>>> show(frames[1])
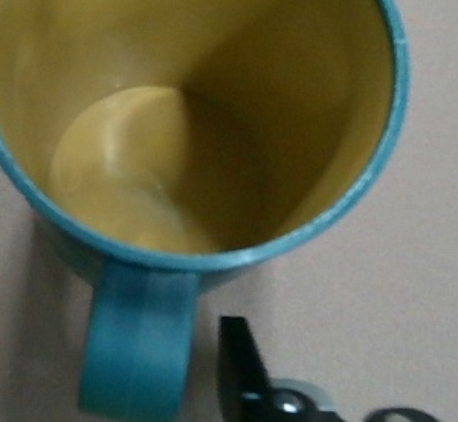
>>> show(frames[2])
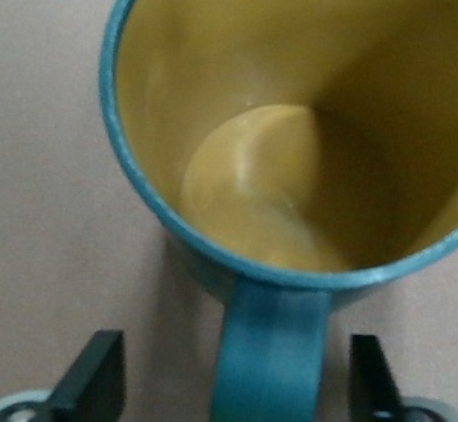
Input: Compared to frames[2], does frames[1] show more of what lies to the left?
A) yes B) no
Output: B
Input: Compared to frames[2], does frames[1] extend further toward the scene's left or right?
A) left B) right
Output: B
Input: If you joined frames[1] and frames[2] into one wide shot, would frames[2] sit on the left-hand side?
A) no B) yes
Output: B
